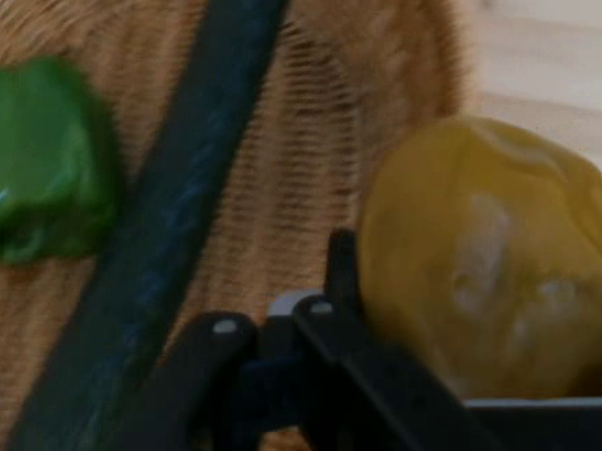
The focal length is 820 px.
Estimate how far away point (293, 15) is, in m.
0.420
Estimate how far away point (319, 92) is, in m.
0.404
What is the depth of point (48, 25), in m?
0.417
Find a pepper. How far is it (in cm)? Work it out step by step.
Position in the image: (27, 182)
Edge pixels: (13, 65), (36, 258)
Size in pixels = sqrt((36 - 13)^2 + (258 - 65)^2) = 194 px
True size: about 8.2 cm
Distance = focal length * true size / size in pixels = 820 * 8.2 / 194 = 34.7 cm
